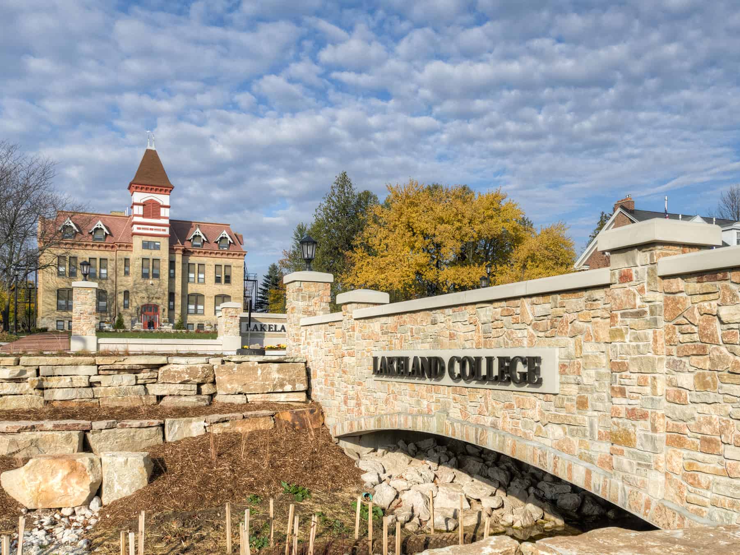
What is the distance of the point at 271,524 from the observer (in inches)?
316

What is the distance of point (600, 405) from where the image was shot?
6.04 m

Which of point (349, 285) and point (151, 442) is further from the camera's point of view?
point (349, 285)

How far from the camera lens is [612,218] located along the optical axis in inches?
1224

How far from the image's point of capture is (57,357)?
41.0 feet

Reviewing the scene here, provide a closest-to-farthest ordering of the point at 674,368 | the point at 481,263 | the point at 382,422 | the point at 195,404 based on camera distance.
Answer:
the point at 674,368, the point at 382,422, the point at 195,404, the point at 481,263

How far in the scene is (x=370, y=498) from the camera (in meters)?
9.61

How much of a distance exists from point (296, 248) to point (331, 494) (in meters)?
37.0

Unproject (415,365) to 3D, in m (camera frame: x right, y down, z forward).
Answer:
(0.71, 1.37, 9.59)

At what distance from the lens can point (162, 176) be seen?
49.3 m

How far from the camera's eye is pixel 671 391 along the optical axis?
5364mm

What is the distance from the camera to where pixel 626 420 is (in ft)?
18.8

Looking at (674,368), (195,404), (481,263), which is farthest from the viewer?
(481,263)

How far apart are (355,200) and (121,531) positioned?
111ft

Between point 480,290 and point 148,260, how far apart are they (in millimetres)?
44889

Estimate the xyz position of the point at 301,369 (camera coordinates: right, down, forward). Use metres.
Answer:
(-1.54, 2.07, 14.02)

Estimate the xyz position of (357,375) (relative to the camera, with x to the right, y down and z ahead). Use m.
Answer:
(-0.23, 1.89, 11.86)

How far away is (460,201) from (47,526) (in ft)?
75.2

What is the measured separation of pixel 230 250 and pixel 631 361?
1906 inches

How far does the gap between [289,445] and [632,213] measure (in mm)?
25705

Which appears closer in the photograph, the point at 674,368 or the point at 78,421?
the point at 674,368

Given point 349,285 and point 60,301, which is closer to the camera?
point 349,285

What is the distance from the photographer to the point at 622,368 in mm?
5777
